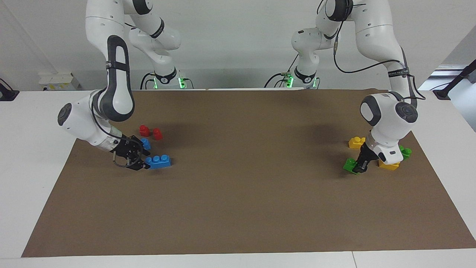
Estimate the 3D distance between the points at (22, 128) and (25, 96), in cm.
22.4
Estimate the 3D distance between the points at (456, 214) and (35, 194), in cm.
163.0
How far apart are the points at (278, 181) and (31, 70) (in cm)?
212.6
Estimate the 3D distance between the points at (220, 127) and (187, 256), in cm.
55.7
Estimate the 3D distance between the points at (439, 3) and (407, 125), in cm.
147.7
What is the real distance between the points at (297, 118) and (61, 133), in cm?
112.2
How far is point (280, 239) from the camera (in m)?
0.811
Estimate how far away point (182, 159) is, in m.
0.991
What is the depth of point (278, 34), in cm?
166.5
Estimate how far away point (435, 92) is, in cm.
127.9
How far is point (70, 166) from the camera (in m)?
0.961
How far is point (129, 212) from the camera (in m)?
0.857
